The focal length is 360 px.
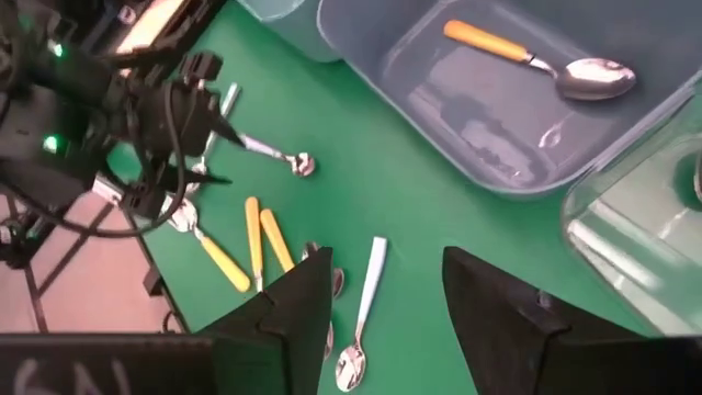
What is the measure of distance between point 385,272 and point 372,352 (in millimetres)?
81

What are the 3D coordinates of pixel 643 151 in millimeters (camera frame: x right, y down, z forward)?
(244, -40, 295)

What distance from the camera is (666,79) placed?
0.877 ft

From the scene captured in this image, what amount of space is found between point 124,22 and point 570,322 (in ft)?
2.884

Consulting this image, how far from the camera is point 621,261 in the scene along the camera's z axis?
288 millimetres

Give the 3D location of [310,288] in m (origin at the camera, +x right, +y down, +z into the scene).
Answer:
(-0.009, 0.019, 0.076)

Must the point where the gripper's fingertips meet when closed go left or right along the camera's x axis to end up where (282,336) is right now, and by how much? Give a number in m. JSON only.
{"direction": "left", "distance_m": 0.022}

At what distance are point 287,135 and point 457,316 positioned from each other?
0.402 meters

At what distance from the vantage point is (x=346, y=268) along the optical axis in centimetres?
39.1

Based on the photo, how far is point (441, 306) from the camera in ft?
1.121

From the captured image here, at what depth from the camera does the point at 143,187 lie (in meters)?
0.332

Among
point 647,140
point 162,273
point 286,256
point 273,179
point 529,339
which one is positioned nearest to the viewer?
point 529,339

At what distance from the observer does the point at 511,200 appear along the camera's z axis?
0.332 meters

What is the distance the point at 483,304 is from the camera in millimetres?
80

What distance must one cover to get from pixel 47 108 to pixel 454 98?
13.63 inches

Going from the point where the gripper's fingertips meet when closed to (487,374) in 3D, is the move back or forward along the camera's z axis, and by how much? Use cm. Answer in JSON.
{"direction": "back", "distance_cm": 3.0}

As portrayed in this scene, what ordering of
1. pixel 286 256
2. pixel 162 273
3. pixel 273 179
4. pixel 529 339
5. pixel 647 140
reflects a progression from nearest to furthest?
1. pixel 529 339
2. pixel 647 140
3. pixel 286 256
4. pixel 273 179
5. pixel 162 273

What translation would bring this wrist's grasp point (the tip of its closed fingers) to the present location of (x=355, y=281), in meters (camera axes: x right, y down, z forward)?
(-0.006, 0.069, 0.274)

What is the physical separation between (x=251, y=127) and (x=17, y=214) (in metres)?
0.530

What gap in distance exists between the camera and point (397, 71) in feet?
1.342

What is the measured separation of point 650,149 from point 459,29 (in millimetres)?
214

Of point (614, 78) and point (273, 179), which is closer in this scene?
point (614, 78)

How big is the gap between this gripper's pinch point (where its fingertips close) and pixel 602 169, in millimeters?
198

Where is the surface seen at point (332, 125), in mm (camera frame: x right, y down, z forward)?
(-24, -91, 437)

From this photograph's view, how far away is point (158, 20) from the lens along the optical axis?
612 mm

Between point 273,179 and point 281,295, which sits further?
point 273,179

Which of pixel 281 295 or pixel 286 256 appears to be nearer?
pixel 281 295
